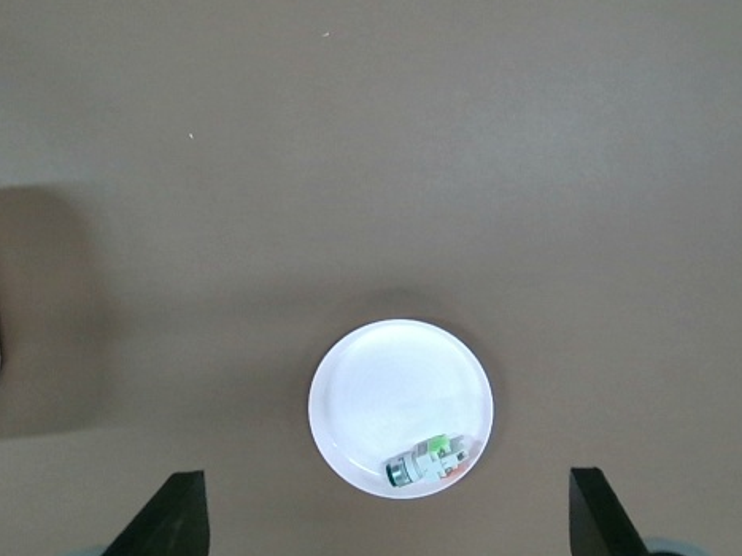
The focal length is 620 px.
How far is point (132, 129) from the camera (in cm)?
60.7
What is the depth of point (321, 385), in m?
0.612
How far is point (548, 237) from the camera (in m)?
0.607
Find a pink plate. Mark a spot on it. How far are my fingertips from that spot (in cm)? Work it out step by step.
Where the fingertips would meet: at (389, 480), depth ≈ 16.4 cm
Pink plate: at (378, 397), depth ≈ 61.7 cm
Forward = object depth − fingertip depth = 61.7 − 16.4 = 45.3 cm
Right of the fingertips ≈ -4.0 cm
Down from the fingertips ≈ 8.2 cm
Distance = √(forward² + right² + down²) = √(45.3² + (-4.0)² + 8.2²) = 46.2 cm
